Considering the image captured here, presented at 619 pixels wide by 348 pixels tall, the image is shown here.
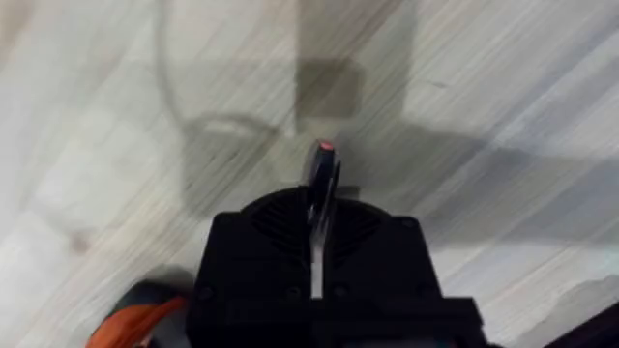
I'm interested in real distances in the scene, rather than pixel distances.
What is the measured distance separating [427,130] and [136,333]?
0.667 feet

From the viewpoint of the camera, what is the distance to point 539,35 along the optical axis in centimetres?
17.9

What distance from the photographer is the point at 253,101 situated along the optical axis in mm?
196

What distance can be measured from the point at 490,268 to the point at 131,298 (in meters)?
0.239

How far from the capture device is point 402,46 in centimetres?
18.3

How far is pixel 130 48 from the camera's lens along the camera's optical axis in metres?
0.186

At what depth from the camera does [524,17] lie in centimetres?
17.6

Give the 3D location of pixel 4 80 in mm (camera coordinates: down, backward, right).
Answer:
(-49, -195, -170)

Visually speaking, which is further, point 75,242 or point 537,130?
point 75,242

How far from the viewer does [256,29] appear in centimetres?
18.1

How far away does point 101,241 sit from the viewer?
0.235 m

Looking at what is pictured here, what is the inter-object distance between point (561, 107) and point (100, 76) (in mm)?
252

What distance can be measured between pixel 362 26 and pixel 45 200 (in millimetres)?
220

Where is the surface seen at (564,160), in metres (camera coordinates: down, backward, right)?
(-0.005, -0.205, 0.145)

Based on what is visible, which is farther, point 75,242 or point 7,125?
point 75,242

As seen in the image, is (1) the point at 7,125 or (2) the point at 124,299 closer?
(1) the point at 7,125

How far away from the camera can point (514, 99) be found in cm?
19.2
